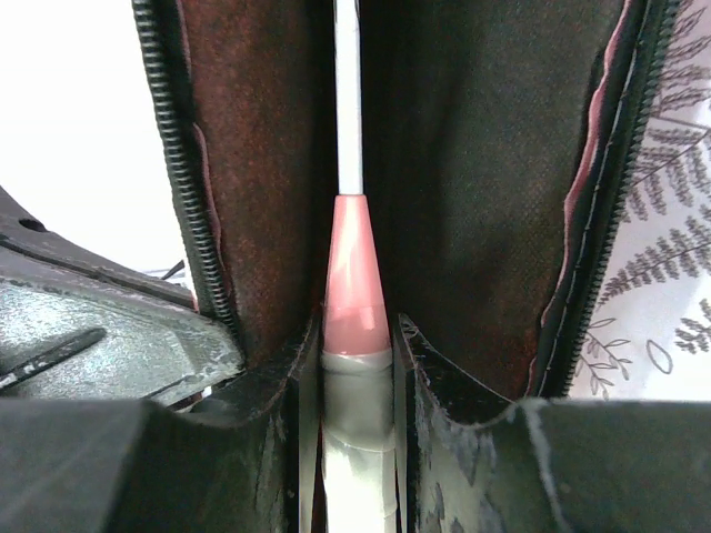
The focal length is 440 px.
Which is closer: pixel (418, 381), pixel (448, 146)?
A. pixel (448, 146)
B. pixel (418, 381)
B
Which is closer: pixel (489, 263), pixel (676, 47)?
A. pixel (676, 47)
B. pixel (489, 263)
A
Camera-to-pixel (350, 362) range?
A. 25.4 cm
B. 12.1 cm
B
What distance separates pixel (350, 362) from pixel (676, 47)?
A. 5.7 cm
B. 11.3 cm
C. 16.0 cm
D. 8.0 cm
B
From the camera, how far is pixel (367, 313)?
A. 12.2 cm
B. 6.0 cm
A
